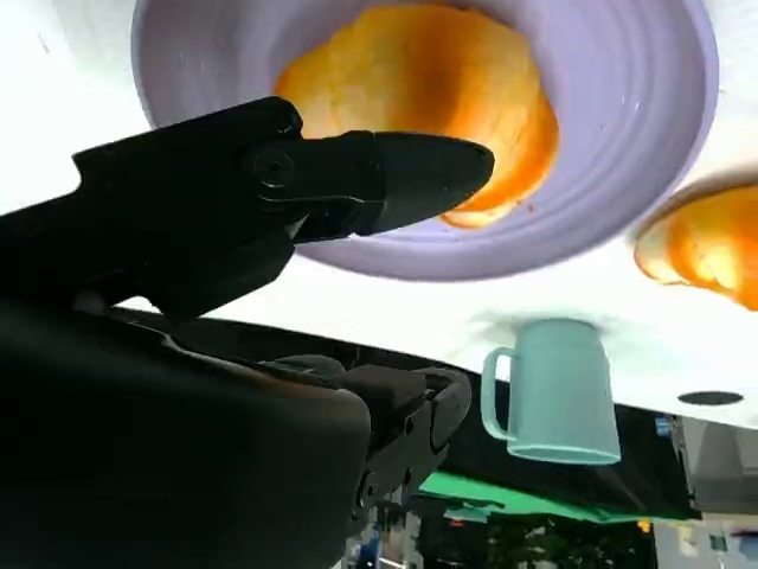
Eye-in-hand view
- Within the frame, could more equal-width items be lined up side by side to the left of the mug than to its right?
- yes
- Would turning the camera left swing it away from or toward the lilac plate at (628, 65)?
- away from
